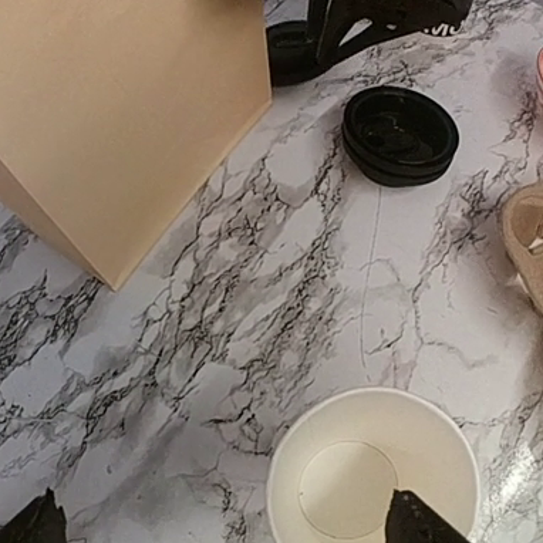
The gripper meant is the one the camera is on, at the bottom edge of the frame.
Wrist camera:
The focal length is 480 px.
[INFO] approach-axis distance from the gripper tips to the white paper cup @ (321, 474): 0.134 meters
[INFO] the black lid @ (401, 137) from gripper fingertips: 0.328 meters
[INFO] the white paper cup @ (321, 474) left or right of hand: Right
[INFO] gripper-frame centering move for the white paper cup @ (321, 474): Right by 0.061 meters, down by 0.137 meters
